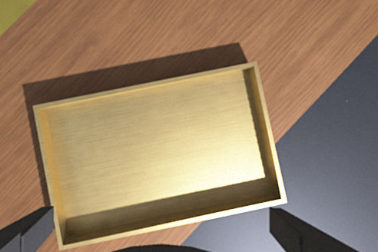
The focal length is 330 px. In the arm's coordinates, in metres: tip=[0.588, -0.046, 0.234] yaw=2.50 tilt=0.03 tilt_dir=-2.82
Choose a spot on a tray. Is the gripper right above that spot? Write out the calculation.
Tray: at (158, 155)
Going straight down, the gripper lands at: (158, 149)
Gap right in the picture: about 0.000 m
Gap up in the picture: about -0.009 m
Picture right, in the arm's axes = (cos(yaw), sin(yaw)) = (cos(2.50), sin(2.50)) = (-0.801, 0.598)
Picture up, in the arm's axes = (-sin(yaw), cos(yaw)) = (-0.598, -0.801)
Move = gap right * picture right + gap up * picture up = 0.000 * (-0.801, 0.598) + (-0.009) * (-0.598, -0.801) = (0.005, 0.007) m
Target = tip + move = (0.588, -0.046) + (0.005, 0.007) = (0.593, -0.039) m
Distance to move = sqrt(0.005^2 + 0.007^2) = 0.009 m
Lined up (within 0.02 m)? 0.009 < 0.02, so yes
